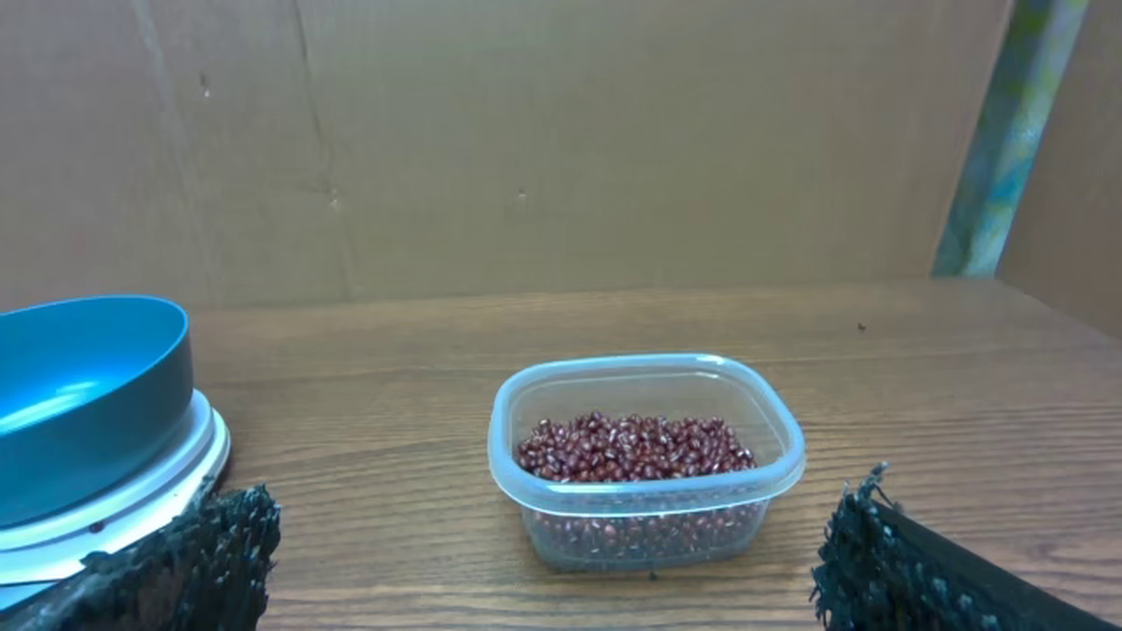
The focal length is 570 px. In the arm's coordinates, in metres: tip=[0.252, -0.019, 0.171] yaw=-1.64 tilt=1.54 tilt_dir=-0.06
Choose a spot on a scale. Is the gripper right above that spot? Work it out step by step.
Scale: at (48, 544)
Spot straight below the gripper: below the image
Error right in the image ≈ -0.267 m
Error up in the image ≈ 0.136 m
Image right, in the arm's axes = (cos(yaw), sin(yaw)) = (cos(-1.64), sin(-1.64)) = (-0.069, -0.998)
Image up, in the arm's axes = (-sin(yaw), cos(yaw)) = (0.998, -0.069)
Move = error right * image right + error up * image up = -0.267 * (-0.069, -0.998) + 0.136 * (0.998, -0.069) = (0.154, 0.257) m
Goal = tip + move = (0.252, -0.019) + (0.154, 0.257) = (0.406, 0.238) m
Length of the move = sqrt(0.154^2 + 0.257^2) = 0.300 m
Lined up (within 0.02 m)? 0.300 >= 0.02, so no
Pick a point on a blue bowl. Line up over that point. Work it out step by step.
Blue bowl: at (95, 351)
Spot straight below the gripper: below the image
Error right in the image ≈ -0.319 m
Error up in the image ≈ 0.260 m
Image right, in the arm's axes = (cos(yaw), sin(yaw)) = (cos(-1.64), sin(-1.64)) = (-0.069, -0.998)
Image up, in the arm's axes = (-sin(yaw), cos(yaw)) = (0.998, -0.069)
Move = error right * image right + error up * image up = -0.319 * (-0.069, -0.998) + 0.260 * (0.998, -0.069) = (0.281, 0.300) m
Goal = tip + move = (0.252, -0.019) + (0.281, 0.300) = (0.533, 0.281) m
Length of the move = sqrt(0.281^2 + 0.300^2) = 0.411 m
Lined up before moving (within 0.02 m)? 0.411 >= 0.02, so no
